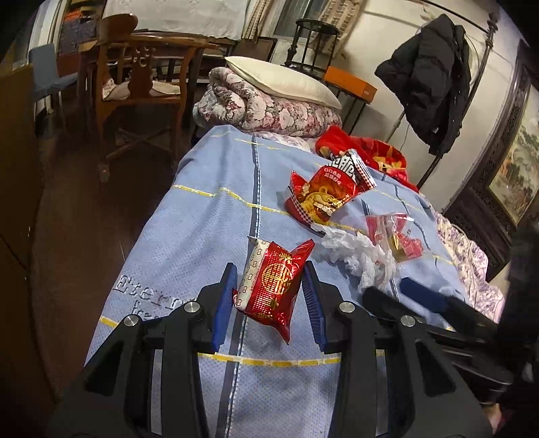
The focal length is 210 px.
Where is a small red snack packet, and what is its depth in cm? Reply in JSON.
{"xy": [268, 288], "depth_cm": 10.6}
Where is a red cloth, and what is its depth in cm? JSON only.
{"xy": [379, 155], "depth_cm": 92.6}
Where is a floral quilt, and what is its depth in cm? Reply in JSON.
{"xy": [231, 101], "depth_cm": 78.5}
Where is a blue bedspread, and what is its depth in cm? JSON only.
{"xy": [229, 192], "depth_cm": 22.7}
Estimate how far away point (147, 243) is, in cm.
15.5
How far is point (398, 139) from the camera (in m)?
1.181
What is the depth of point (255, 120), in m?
0.795
